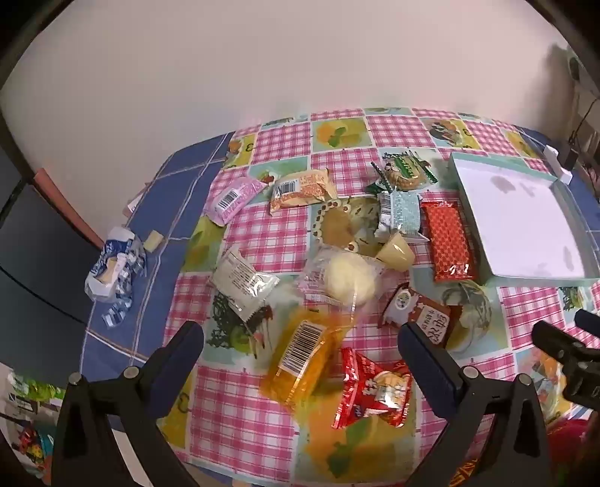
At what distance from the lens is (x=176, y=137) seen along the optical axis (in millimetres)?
561

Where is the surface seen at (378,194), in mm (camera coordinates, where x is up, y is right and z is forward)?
(85, 109, 295)

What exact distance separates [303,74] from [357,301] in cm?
50.5

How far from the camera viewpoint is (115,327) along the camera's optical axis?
0.981 ft

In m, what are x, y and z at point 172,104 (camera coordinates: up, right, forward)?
(0.429, -0.355, 0.469)

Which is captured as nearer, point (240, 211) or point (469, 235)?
point (469, 235)

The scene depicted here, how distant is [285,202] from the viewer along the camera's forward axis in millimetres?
324

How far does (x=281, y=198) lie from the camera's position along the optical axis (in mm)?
319

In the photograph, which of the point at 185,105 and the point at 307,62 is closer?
the point at 307,62

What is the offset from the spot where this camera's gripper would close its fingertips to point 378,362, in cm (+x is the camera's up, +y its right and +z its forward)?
(-7.1, 8.0, 7.6)

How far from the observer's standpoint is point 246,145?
1.565ft

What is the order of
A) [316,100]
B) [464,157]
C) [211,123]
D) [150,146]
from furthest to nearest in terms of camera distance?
[150,146] > [211,123] > [316,100] > [464,157]

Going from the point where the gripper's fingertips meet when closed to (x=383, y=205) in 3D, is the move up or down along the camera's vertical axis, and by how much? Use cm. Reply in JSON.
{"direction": "up", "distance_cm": 9.9}

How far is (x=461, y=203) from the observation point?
10.95 inches

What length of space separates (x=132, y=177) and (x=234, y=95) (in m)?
0.539

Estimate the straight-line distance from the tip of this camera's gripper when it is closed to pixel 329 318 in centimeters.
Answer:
8.4

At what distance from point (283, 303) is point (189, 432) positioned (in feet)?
0.672

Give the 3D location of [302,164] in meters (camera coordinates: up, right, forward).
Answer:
(0.169, 0.007, 0.396)

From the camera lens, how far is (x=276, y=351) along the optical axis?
0.199 m

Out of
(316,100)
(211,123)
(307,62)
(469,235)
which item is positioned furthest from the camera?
(211,123)

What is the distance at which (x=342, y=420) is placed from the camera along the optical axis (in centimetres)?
14.9

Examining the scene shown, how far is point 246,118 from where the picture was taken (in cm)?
51.7

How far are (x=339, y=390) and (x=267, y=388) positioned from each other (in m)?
0.072

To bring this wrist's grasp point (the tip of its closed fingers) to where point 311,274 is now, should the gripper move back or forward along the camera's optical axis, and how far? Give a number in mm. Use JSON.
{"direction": "forward", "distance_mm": 108}

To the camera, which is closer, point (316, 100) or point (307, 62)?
point (307, 62)

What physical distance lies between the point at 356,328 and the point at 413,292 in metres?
0.070

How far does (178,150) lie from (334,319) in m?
0.698
